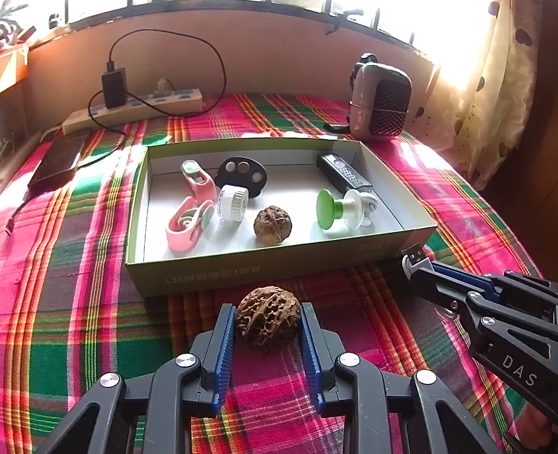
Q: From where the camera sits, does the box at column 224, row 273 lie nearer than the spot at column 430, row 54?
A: yes
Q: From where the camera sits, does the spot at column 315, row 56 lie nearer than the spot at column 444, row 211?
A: no
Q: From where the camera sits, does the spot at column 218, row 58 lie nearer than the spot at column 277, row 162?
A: no
